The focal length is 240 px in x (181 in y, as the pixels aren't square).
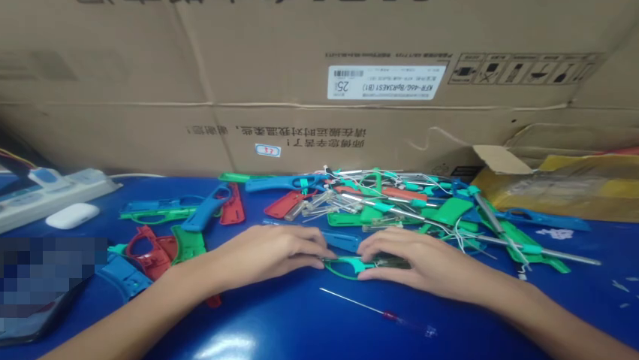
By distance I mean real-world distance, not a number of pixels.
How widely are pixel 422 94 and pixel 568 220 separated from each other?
13.77 inches

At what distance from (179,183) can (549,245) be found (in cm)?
62.5

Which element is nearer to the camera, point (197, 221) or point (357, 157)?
point (197, 221)

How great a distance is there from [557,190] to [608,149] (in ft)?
0.498

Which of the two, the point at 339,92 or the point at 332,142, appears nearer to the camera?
the point at 339,92

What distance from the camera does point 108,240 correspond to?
0.313m

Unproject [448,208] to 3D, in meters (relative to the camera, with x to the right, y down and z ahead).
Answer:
(0.197, 0.060, 0.370)

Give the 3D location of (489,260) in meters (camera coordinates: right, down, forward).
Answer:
(0.227, 0.141, 0.305)

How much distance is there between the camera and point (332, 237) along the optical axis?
1.083 ft

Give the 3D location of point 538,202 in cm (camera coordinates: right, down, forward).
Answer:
(33.8, 4.8, 37.7)

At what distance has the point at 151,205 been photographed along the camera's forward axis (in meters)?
0.392

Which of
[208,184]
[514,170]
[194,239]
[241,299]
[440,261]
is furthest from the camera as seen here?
[208,184]

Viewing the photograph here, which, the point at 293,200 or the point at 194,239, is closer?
the point at 194,239

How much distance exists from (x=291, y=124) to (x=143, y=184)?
1.040ft

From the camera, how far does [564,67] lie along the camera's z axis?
340 mm

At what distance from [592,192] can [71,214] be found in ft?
2.526

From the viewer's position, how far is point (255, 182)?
0.428m

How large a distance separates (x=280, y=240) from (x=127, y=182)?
1.325 ft

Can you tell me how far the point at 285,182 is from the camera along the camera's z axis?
0.430 metres

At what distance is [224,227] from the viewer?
1.154 feet

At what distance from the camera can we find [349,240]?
1.063ft

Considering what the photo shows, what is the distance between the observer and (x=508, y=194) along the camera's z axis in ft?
1.250

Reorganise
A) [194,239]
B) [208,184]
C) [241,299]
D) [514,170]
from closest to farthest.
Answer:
[241,299]
[194,239]
[514,170]
[208,184]
